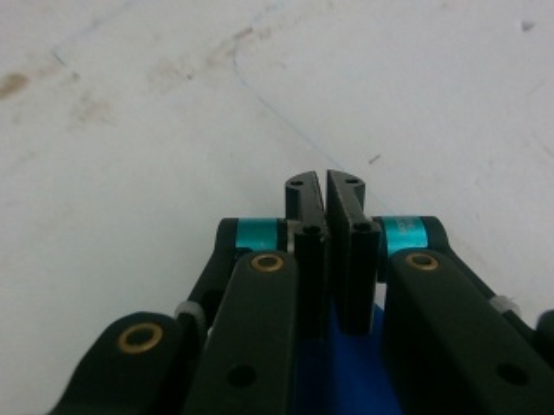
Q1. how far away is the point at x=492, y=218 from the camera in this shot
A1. 12.9cm from the camera.

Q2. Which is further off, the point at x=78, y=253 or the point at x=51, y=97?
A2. The point at x=51, y=97 is farther.

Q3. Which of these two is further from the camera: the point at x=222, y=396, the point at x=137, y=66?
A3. The point at x=137, y=66 is more distant.

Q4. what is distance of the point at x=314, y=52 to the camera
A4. 16.7cm or so.

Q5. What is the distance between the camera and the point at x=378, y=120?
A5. It's roughly 15.0cm from the lens.

